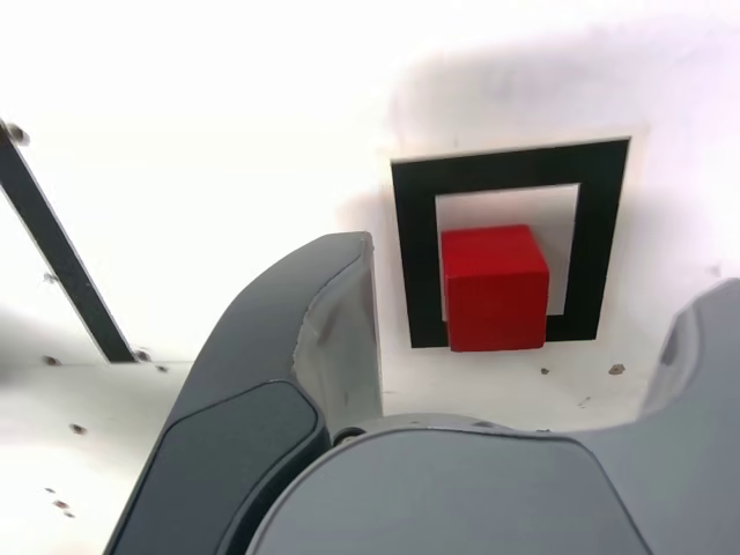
Q1. What width must the gripper clear to close on the red cube @ 495,287, in centimeters? Round it. Digits only.
A1. 4

Q2. depth from camera for the narrow black strip @ 59,260
Measure in centimeters. Round it. Digits only.
A2. 24

Q3. depth of the red cube @ 495,287
Measure in centimeters. Round it. Digits only.
A3. 18

